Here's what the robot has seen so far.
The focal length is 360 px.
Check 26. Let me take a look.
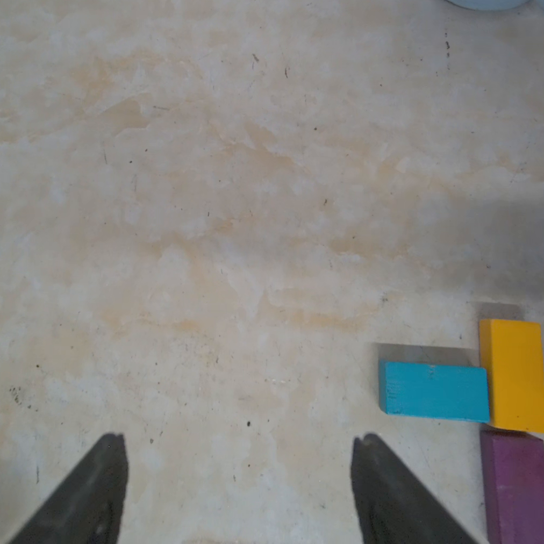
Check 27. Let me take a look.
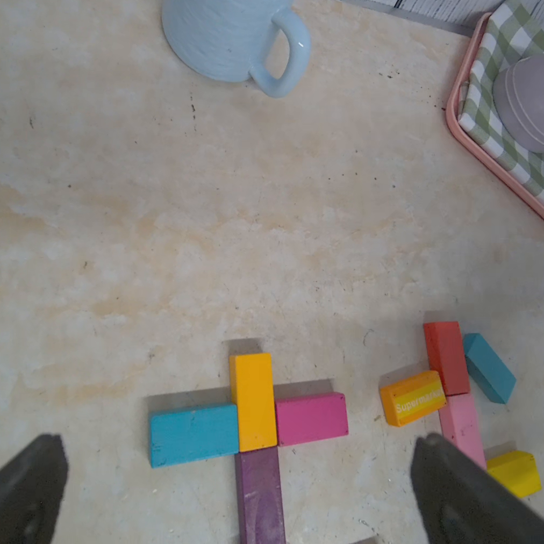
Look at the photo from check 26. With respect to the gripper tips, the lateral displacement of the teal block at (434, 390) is 12.5 centimetres right.
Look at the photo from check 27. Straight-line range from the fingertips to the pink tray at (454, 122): 44.0 centimetres.
